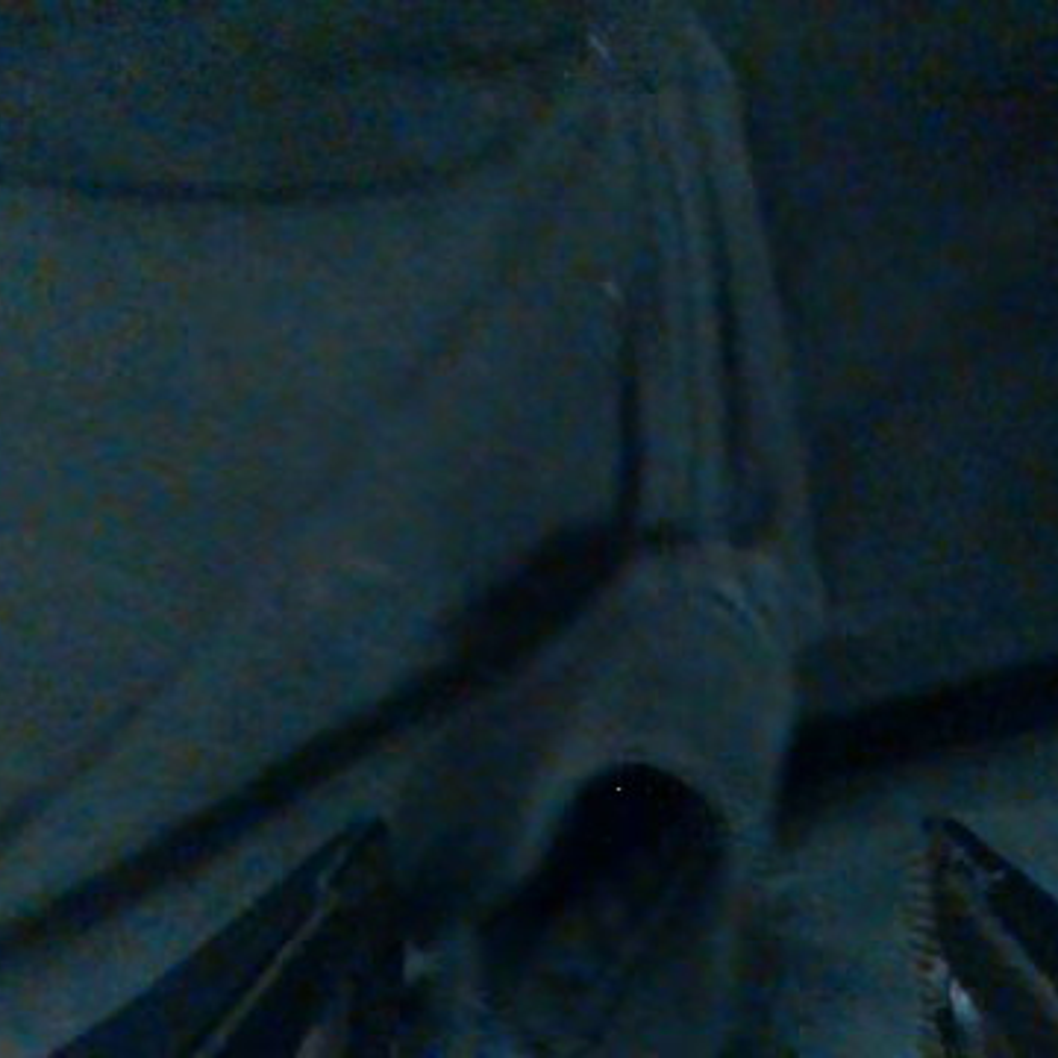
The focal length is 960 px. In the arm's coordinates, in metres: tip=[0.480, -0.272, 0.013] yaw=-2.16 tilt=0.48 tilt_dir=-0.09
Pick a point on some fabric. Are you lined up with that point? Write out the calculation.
Fabric: pixel (310, 336)
Spot straight below the gripper: (683, 820)
Offset right in the image: about -0.046 m
Offset up in the image: about 0.056 m
Image right, in the arm's axes = (cos(yaw), sin(yaw)) = (cos(-2.16), sin(-2.16)) = (-0.556, -0.831)
Image up, in the arm's axes = (-sin(yaw), cos(yaw)) = (0.831, -0.556)
Move = offset right * image right + offset up * image up = -0.046 * (-0.556, -0.831) + 0.056 * (0.831, -0.556) = (0.072, 0.007) m
Goal = tip + move = (0.480, -0.272) + (0.072, 0.007) = (0.552, -0.265) m
Distance to move = sqrt(0.072^2 + 0.007^2) = 0.072 m
Lined up (within 0.02 m)? 0.072 >= 0.02, so no
